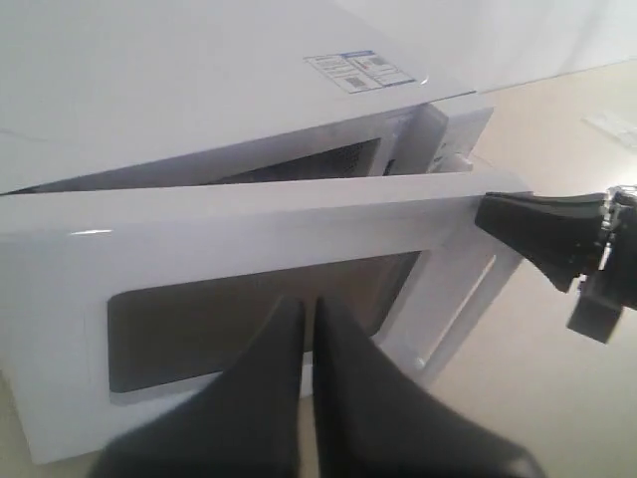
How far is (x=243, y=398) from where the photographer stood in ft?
0.230

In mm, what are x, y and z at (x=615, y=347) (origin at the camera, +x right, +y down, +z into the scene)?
(376, 163, 623)

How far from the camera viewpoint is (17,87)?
302mm

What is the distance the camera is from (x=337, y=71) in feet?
1.423

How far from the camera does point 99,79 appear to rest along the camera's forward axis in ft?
1.082

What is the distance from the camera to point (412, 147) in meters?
0.459

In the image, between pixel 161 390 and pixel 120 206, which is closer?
pixel 120 206

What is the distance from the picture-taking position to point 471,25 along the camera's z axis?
2.984 ft

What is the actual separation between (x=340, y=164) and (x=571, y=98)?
108.4cm

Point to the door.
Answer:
(250, 213)

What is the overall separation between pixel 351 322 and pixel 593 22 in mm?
1436

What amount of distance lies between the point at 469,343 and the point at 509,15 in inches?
27.63

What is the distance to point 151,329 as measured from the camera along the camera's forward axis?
0.308 metres

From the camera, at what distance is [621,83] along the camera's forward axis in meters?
1.451

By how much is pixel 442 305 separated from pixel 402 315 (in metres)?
0.041

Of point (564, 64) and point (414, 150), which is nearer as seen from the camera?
point (414, 150)

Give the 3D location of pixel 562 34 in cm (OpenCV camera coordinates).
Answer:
(58.8, -43.6, 118.3)

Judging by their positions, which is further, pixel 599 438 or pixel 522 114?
pixel 522 114
